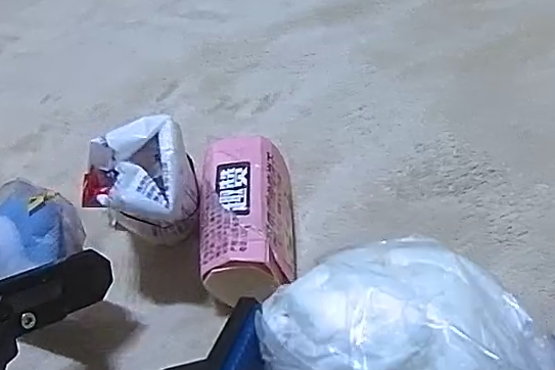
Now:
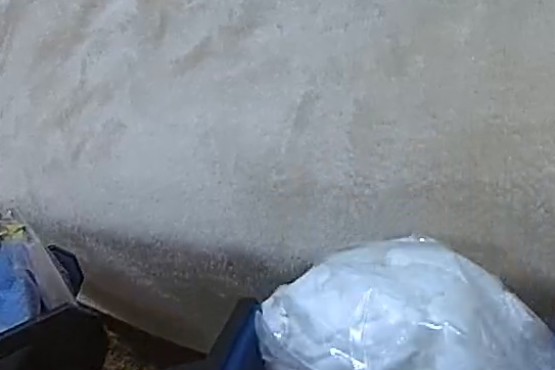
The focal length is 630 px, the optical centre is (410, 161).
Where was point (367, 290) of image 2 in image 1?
moved
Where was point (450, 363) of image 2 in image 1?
moved
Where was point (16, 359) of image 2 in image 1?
on the gripper
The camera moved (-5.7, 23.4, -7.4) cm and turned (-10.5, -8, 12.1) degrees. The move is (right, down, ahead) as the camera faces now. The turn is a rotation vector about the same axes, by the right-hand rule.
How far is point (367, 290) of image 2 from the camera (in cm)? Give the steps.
Same point in image 1: it moved, so can't triangulate
Depth by eye ~ 10.4 cm
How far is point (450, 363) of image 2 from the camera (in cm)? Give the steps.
Same point in image 1: it moved, so can't triangulate
Depth by eye ~ 9.2 cm
